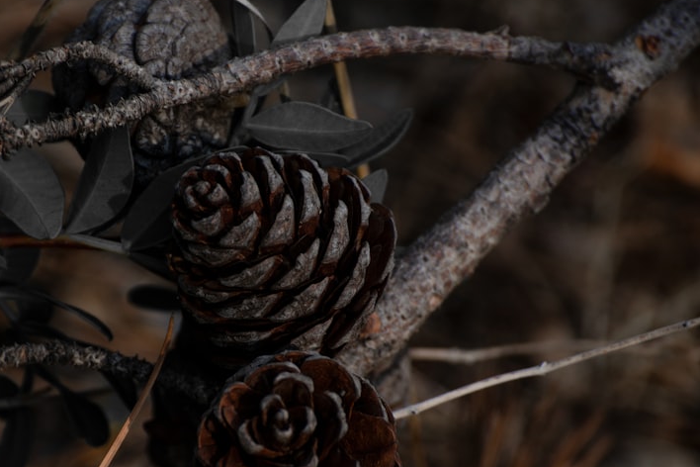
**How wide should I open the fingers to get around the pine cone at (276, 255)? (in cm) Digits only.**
4.4

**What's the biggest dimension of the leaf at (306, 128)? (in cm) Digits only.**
2.7

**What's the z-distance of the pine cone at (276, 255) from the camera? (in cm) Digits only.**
19.7

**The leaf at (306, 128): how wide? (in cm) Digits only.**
1.0

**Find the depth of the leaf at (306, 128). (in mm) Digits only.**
221

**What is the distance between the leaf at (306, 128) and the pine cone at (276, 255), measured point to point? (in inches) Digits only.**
1.5

